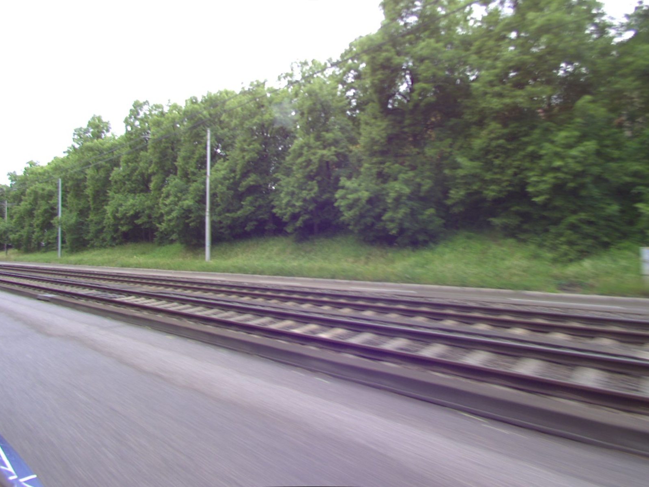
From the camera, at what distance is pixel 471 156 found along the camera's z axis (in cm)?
2167

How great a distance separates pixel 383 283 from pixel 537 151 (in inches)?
365

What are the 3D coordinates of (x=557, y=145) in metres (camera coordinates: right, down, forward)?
(10.40, -4.27, 18.32)

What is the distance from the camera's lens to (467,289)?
1777cm

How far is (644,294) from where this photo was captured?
14.1 meters

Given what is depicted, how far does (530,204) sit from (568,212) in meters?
2.37

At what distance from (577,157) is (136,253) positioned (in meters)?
40.9

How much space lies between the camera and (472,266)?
19.2 metres

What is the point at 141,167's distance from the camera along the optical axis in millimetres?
44798

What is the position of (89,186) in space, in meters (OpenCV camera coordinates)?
(-31.09, -7.24, 52.77)

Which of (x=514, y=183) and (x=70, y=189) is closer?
(x=514, y=183)

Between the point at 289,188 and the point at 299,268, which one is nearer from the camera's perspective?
the point at 299,268

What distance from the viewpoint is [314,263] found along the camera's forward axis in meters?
25.3

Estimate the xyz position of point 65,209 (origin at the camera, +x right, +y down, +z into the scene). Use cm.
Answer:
(-3863, -497, 5939)

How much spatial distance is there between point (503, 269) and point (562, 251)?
2479 millimetres

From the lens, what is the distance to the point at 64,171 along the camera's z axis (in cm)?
5442

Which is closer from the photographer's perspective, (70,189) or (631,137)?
(631,137)

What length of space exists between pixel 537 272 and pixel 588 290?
1.96 metres

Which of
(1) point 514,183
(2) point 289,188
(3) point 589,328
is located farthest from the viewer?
(2) point 289,188

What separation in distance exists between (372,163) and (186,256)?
2079 cm

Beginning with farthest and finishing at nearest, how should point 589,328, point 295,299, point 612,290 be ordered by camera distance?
point 612,290 > point 295,299 > point 589,328

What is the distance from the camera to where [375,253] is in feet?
78.8

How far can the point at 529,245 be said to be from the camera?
19445 mm
